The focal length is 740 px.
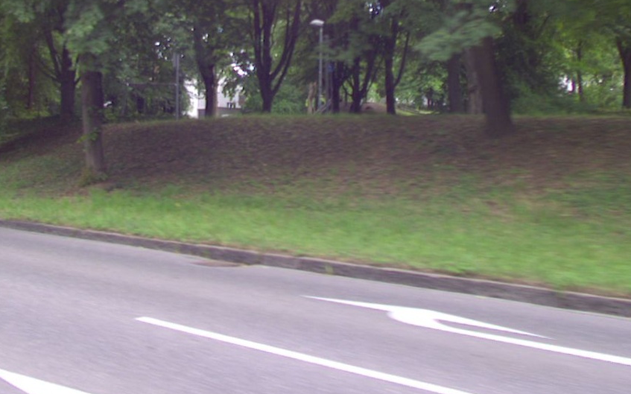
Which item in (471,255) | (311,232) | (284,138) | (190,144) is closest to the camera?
(471,255)

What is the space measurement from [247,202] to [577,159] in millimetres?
5879

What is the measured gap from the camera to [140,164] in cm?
1857

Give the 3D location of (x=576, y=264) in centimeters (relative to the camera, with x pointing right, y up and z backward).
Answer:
(277, -68, -840)

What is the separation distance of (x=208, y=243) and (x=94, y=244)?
2.33 meters

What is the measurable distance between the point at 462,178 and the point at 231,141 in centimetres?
702

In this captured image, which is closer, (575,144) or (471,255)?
(471,255)

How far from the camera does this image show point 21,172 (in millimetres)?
20588

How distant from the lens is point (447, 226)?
37.1 ft

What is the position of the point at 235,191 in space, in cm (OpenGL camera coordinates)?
(-166, 10, -1509)

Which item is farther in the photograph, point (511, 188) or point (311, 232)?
point (511, 188)

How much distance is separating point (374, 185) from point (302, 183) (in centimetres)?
161

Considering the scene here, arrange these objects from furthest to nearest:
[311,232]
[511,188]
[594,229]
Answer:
1. [511,188]
2. [311,232]
3. [594,229]

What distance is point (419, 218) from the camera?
39.2 ft

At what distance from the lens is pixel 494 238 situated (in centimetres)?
1009

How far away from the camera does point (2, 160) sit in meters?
22.6

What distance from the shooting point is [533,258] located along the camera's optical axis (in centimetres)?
880

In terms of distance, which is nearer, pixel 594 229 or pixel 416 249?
pixel 416 249

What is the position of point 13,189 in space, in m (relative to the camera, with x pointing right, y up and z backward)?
(-7.79, 0.16, -18.51)

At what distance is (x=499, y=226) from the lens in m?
10.9

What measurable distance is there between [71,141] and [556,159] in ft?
49.7

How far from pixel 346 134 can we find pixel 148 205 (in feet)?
16.8

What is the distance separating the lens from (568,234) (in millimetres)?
10218
